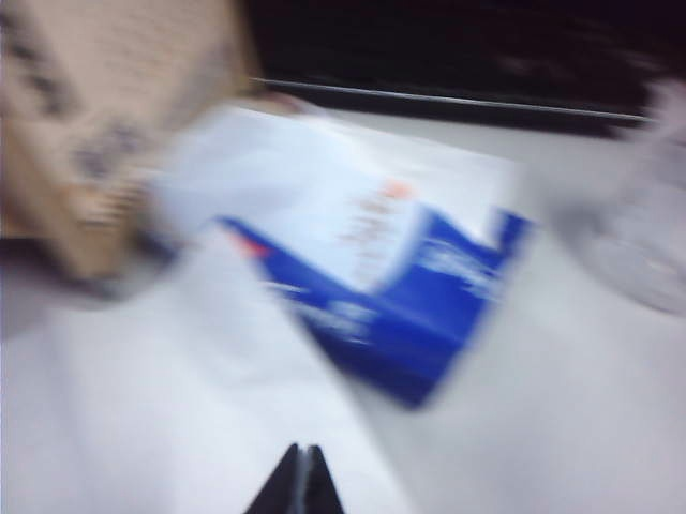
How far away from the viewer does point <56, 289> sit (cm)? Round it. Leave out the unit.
22
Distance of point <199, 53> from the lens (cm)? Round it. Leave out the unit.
27
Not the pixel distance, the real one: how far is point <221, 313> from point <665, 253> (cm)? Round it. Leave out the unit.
25
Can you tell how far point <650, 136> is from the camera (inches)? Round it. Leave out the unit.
18
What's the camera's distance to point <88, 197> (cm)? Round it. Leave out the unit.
20
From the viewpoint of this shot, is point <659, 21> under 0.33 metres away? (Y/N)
N.
